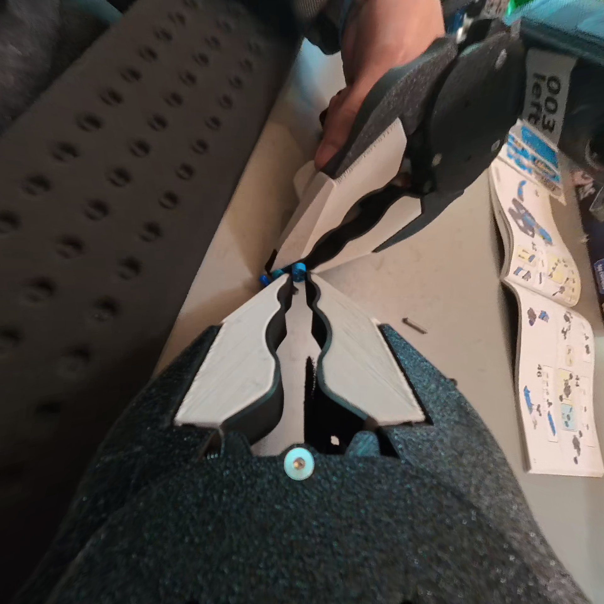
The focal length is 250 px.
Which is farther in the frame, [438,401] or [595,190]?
[595,190]

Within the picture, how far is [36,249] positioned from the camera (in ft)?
0.35

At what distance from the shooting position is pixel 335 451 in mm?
156

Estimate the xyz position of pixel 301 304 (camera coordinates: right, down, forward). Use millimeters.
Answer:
(0, 2, 175)

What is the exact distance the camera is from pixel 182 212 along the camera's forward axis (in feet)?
0.45

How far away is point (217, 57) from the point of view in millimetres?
173

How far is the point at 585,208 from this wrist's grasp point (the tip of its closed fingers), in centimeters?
54.2

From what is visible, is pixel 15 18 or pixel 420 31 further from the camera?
pixel 15 18

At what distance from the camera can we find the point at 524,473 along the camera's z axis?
217 millimetres

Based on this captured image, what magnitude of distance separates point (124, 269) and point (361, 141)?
0.13 metres

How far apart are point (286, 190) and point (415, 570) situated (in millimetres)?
202

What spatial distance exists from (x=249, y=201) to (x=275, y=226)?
0.99 inches

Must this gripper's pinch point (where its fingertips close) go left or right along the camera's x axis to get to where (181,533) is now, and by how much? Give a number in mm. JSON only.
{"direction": "left", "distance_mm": 19}

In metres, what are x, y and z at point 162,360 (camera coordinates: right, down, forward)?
(-0.074, 0.031, 0.134)

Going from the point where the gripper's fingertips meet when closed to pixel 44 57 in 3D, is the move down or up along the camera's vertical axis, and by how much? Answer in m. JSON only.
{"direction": "up", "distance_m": 0.189}

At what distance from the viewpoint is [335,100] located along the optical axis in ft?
0.56

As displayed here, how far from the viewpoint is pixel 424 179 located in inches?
5.93

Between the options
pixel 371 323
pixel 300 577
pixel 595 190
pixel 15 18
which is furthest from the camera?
pixel 595 190

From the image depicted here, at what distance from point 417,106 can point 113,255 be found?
159 mm

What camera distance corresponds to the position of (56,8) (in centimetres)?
23.4

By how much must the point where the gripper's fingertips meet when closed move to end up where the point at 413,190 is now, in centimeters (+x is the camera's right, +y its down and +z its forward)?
(7.1, -5.5, 0.7)

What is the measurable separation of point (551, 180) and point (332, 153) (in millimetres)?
473

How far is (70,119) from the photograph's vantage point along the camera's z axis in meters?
0.13

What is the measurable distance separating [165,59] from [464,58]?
167 mm

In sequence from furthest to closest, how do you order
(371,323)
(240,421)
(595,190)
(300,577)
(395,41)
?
(595,190), (395,41), (371,323), (240,421), (300,577)

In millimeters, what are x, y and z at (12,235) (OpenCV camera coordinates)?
(-121, -28, 106)

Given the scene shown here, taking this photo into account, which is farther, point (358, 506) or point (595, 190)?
point (595, 190)
